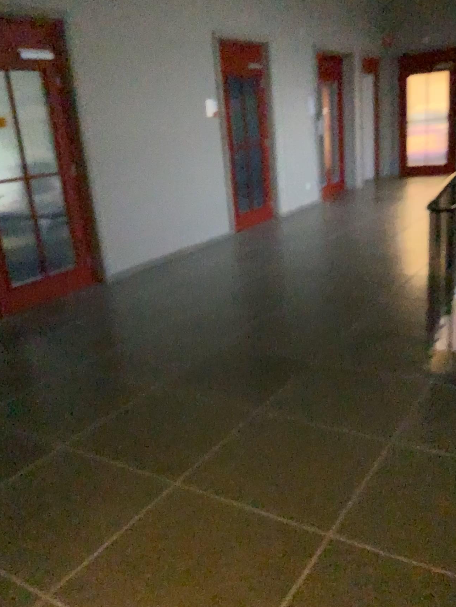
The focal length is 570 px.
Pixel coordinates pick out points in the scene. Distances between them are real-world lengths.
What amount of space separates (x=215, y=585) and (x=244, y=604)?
12cm

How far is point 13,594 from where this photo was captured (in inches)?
74.3

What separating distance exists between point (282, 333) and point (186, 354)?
2.25ft

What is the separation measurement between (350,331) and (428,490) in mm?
1774

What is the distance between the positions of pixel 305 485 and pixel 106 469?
88 cm

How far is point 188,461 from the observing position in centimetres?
253

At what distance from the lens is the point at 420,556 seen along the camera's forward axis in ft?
6.13

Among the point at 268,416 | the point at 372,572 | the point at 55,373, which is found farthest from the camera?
the point at 55,373

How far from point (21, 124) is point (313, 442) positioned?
3.84 meters

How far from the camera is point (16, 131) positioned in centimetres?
486

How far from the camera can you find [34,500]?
2362mm

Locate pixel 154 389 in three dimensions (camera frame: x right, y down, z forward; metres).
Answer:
(-0.42, 0.49, 3.27)

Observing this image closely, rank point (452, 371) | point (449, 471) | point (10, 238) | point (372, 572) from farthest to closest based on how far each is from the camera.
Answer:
point (10, 238), point (452, 371), point (449, 471), point (372, 572)

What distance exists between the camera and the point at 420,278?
16.2 ft

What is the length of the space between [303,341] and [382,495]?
1647 mm

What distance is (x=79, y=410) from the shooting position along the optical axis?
3097 millimetres

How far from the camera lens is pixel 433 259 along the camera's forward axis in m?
3.41

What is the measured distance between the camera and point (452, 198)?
3520 mm

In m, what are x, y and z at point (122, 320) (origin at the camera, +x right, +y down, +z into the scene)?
(-0.82, 0.13, 4.49)

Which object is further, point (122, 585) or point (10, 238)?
point (10, 238)

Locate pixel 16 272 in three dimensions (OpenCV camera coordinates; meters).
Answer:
(-1.80, -0.26, 4.90)

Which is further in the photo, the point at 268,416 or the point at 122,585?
the point at 268,416

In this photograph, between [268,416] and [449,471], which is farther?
[268,416]
